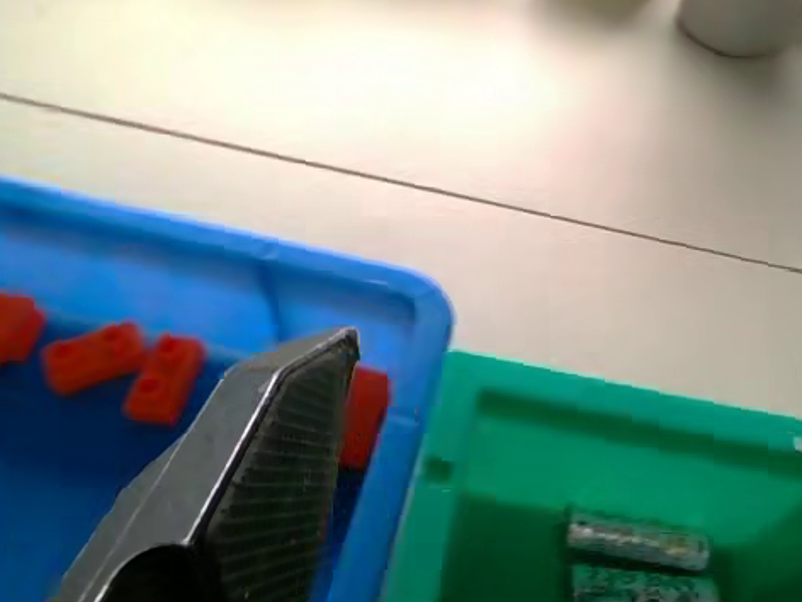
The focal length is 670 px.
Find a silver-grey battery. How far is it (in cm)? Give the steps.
Pixel: (656, 545)
Opposite edges: (567, 529), (709, 555)
Size in pixels = √((709 − 567)² + (555 − 529)²) = 144 px
Actual size ≈ 4.6 cm
Distance = focal length × actual size ÷ size in pixels = 670 × 4.6 ÷ 144 = 21.4 cm
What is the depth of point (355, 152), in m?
0.319
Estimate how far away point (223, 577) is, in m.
0.057
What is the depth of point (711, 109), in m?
0.374
